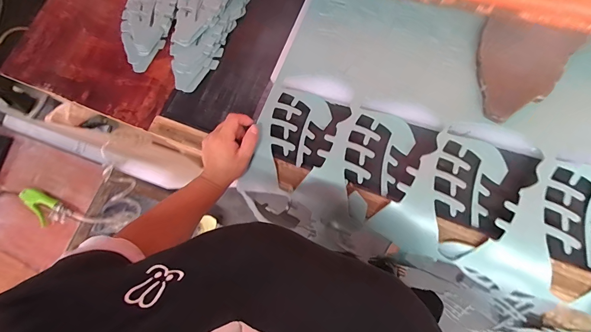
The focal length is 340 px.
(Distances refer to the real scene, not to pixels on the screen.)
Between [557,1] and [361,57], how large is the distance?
25.3 cm

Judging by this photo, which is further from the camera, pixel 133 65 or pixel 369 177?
pixel 133 65

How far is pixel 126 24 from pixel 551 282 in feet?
2.69

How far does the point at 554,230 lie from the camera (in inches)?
16.23

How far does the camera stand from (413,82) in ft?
1.73

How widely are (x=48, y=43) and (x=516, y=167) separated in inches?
35.94

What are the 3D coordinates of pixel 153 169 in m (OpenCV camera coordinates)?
(-0.403, 0.010, 0.976)

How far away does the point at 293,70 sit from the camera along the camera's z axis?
1.817 feet

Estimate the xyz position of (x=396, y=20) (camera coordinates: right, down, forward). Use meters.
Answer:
(0.164, -0.237, 0.561)

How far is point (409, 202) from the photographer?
1.488 feet

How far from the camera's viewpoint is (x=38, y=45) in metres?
0.74

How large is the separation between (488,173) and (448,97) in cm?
12.6

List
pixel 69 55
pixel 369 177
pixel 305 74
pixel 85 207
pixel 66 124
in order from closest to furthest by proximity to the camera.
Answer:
pixel 369 177 < pixel 305 74 < pixel 69 55 < pixel 85 207 < pixel 66 124

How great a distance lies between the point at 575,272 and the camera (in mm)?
407

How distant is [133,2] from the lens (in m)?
0.70

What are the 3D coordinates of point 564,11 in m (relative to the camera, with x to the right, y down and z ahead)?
(0.335, -0.192, 0.426)

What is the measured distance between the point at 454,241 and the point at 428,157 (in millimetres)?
115

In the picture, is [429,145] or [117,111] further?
[117,111]

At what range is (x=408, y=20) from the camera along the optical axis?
555 millimetres

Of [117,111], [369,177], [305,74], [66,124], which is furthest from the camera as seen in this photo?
[66,124]

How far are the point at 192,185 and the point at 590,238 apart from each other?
52.8 centimetres

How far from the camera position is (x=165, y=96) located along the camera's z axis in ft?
2.07

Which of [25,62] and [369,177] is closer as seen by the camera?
[369,177]
